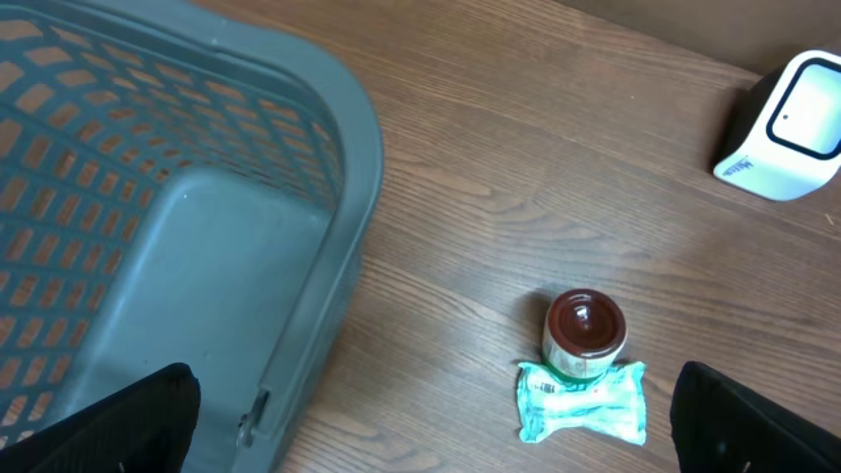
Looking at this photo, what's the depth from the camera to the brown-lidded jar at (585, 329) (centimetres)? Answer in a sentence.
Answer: The camera is separated from the brown-lidded jar at (585, 329) by 36.4 cm.
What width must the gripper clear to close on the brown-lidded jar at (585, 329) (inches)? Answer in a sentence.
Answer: The breadth of the brown-lidded jar at (585, 329) is about 2.5 in.
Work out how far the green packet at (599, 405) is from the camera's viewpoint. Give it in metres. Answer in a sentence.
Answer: From the lens, the green packet at (599, 405) is about 0.409 m away.
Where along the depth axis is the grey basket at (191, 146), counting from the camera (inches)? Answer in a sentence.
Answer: The estimated depth of the grey basket at (191, 146) from the camera is 15.8 in.
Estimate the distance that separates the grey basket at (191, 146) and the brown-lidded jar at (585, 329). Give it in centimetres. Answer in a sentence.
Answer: A string stretched from the grey basket at (191, 146) to the brown-lidded jar at (585, 329) would measure 39.6 cm.
